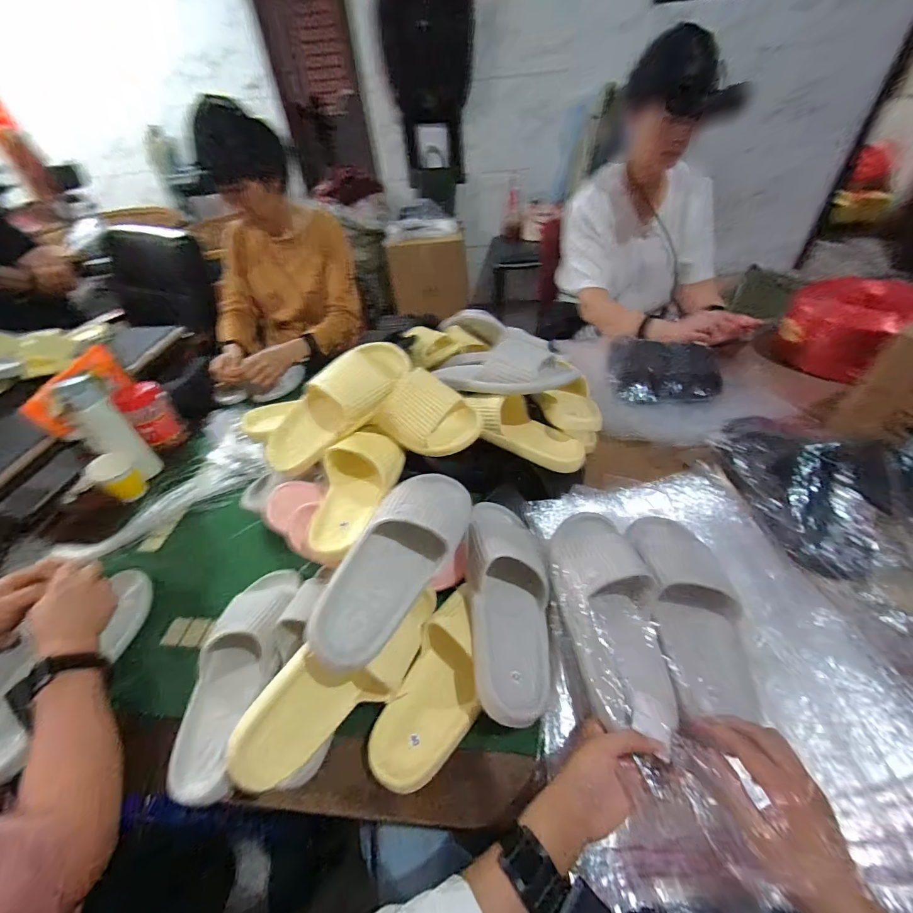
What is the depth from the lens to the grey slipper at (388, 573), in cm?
47.8
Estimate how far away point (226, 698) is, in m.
0.475
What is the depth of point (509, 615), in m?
0.454
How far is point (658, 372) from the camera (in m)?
0.801
